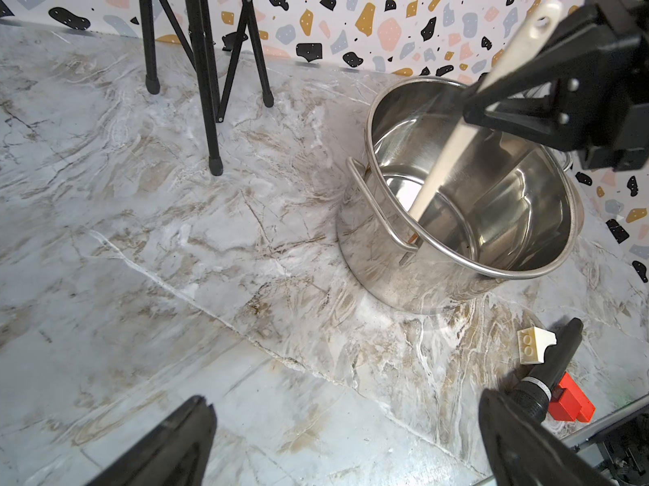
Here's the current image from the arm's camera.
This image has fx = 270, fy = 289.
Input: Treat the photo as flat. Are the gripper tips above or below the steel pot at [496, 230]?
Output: The gripper tips appear below the steel pot at [496, 230] in the photo.
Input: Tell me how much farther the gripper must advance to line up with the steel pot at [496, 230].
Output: Looking down the gripper's axis, the fingertips are behind the steel pot at [496, 230] by 33.7 cm.
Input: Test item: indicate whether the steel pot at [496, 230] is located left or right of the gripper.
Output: Measured against the claw, the steel pot at [496, 230] lies right.
